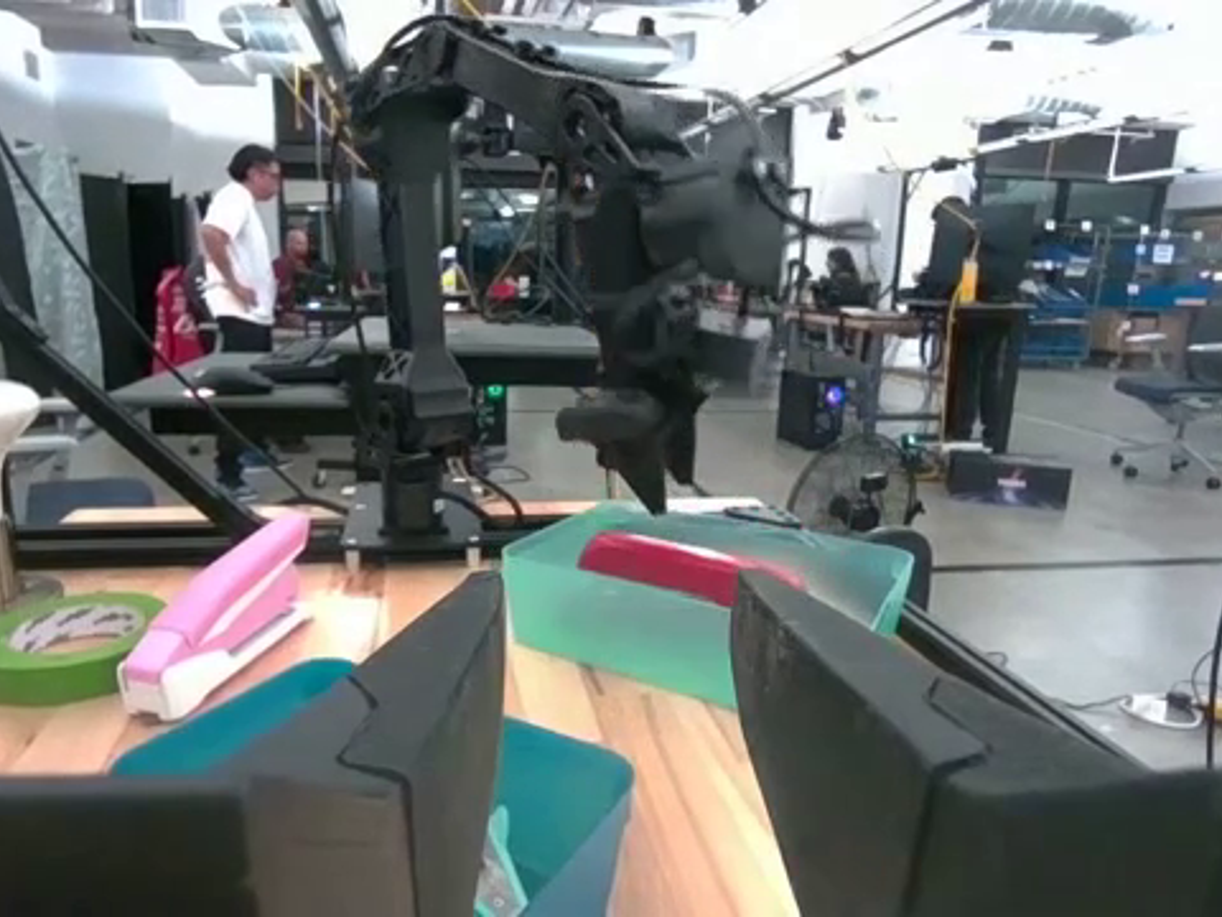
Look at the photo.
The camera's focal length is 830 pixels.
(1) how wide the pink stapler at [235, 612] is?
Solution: 64mm
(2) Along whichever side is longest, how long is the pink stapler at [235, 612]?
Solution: 145mm
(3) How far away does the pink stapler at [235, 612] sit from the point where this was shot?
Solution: 530mm
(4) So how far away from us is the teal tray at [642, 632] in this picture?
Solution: 534mm
